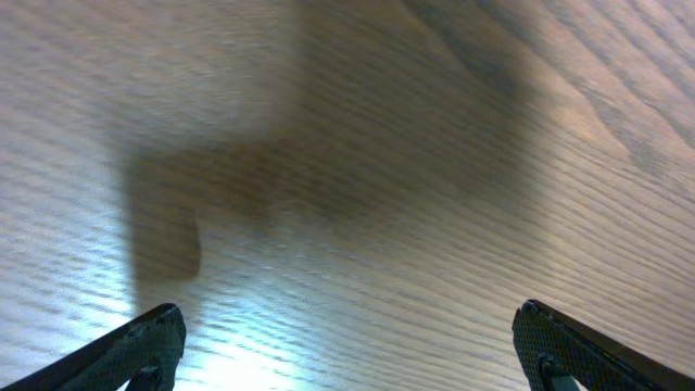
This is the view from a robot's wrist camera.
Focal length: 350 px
The distance from the camera to the point at (609, 344) is 6.8 cm.
The distance from the camera to the point at (61, 148) is 9.7 cm.
Seen from the camera, the point at (512, 276) lies at a depth of 14.0 cm.
Between the point at (571, 169) and the point at (251, 286), the greater distance from the camera belongs to the point at (571, 169).
The estimated depth of the point at (274, 177) from the camera is 11.3 cm.
Measured point to point, the point at (421, 117) and the point at (251, 286) are 8.1 cm apart.
